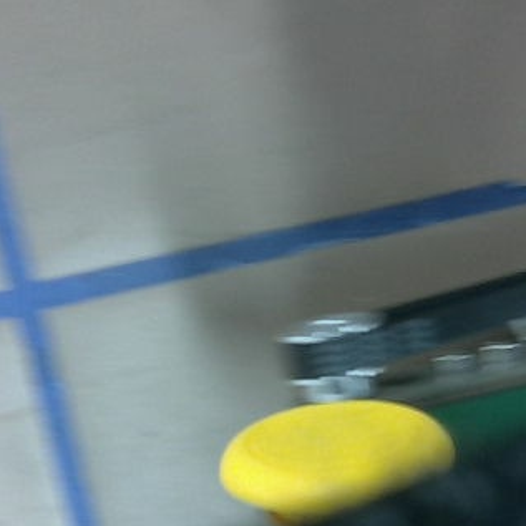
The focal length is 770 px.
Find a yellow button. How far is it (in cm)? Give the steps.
Pixel: (307, 462)
Opposite edges: (228, 489), (432, 419)
Apparent span = √((432 - 228)² + (489 - 419)²) = 216 px
Physical span ≈ 4.7 cm
Depth = focal length · physical span / apparent span = 770 · 4.7 / 216 = 16.8 cm
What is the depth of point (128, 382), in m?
0.280
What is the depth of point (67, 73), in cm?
25.6
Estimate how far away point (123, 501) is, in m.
0.290
